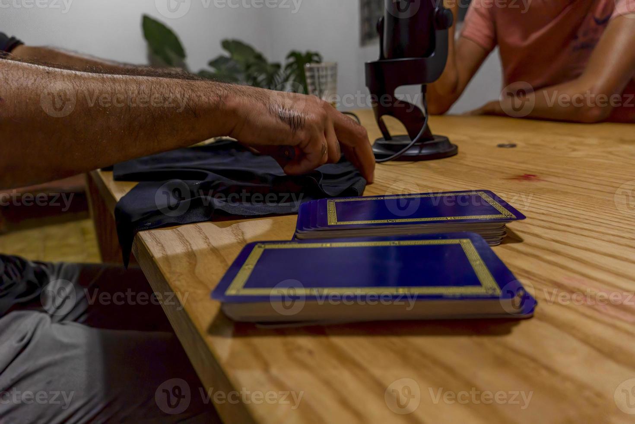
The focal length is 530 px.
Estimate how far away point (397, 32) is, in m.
0.781
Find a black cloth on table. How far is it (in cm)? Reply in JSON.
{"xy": [217, 187], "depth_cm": 63.2}
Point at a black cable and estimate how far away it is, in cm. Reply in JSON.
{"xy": [413, 141], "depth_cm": 83.5}
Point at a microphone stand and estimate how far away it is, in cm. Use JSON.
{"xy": [406, 110], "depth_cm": 82.7}
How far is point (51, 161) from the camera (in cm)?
53.0
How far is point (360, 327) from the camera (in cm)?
35.9
